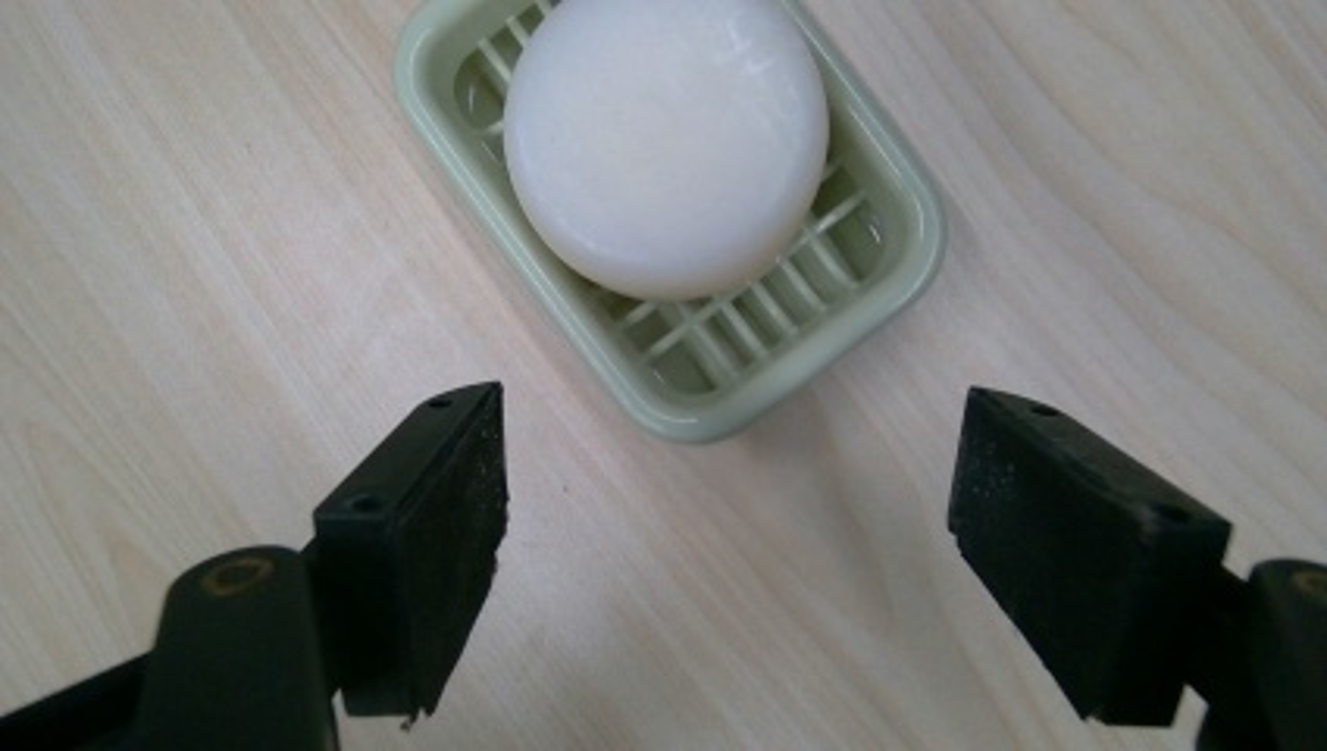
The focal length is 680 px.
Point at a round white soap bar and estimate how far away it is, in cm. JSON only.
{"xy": [668, 142], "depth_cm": 12.8}
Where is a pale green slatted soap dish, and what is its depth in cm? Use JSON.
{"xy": [890, 264], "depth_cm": 15.1}
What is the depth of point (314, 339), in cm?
19.0
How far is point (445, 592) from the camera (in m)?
0.077
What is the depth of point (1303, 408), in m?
0.173
